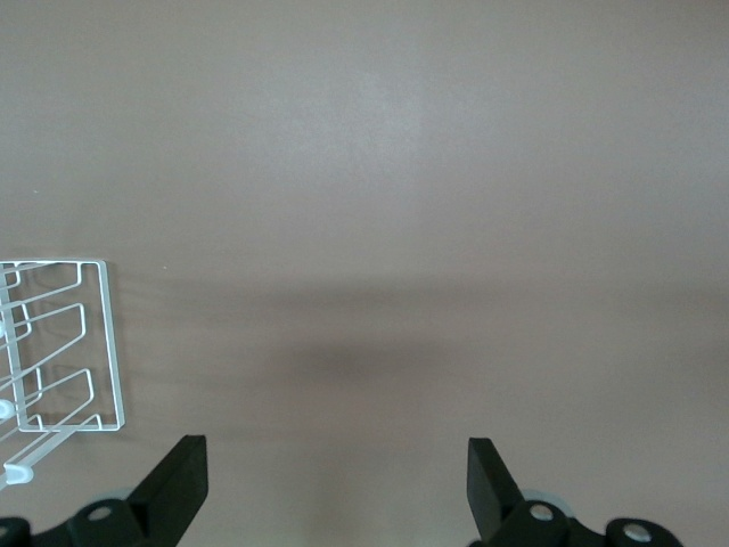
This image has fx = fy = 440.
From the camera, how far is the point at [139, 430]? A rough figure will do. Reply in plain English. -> Estimated at 0.59 metres.
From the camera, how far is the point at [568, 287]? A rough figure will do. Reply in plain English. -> Estimated at 0.55 metres.
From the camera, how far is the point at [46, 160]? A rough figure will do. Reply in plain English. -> Estimated at 0.52 metres.
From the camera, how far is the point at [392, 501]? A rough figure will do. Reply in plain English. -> Estimated at 0.61 metres.
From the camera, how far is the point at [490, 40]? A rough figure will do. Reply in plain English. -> Estimated at 0.49 metres.
